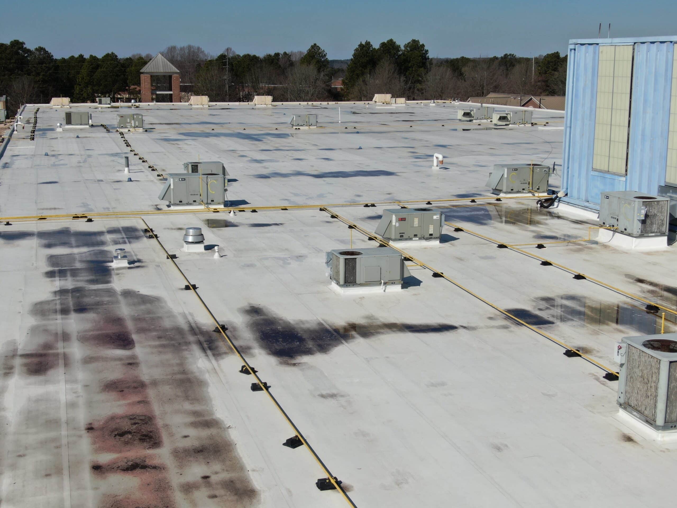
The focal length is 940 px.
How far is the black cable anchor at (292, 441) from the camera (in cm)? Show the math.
Opposite edges: (282, 445), (299, 438)
Physical size ~ 31.1 cm
Size in the image = sqrt((299 - 282)**2 + (445 - 438)**2) = 18 px
Depth = focal length * physical size / size in the image = 940 * 31.1 / 18 = 1624.1 cm
